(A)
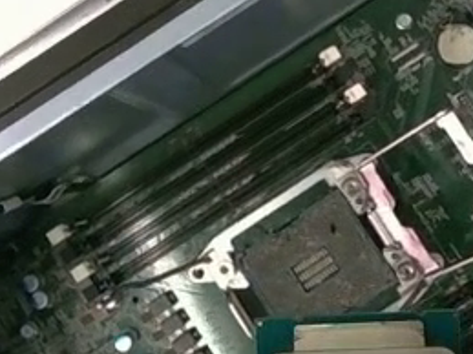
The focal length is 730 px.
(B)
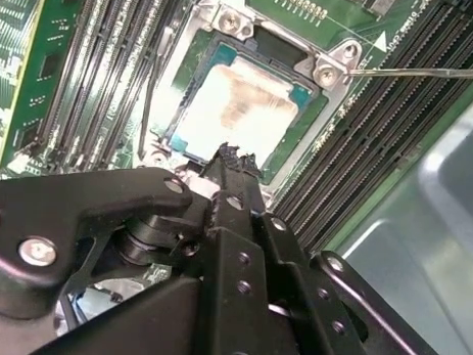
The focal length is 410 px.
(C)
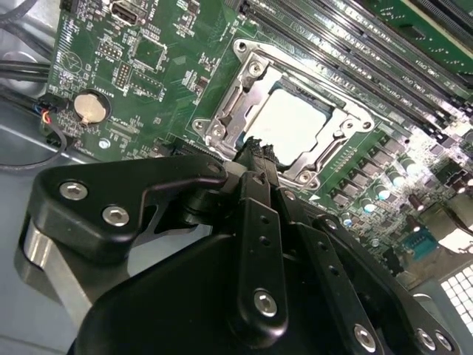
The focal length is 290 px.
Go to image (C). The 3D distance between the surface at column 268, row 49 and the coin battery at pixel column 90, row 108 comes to 11.5 cm.
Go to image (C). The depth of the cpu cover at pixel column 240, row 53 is 16.7 cm.
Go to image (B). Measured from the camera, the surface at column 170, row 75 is 17.6 cm away.
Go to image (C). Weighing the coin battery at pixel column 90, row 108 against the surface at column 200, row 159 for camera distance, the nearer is the surface at column 200, row 159.
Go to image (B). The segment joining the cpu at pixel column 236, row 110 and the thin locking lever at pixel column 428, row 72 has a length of 8.3 cm.
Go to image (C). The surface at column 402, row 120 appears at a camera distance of 18.6 cm.
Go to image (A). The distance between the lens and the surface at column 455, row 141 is 33.0 cm.
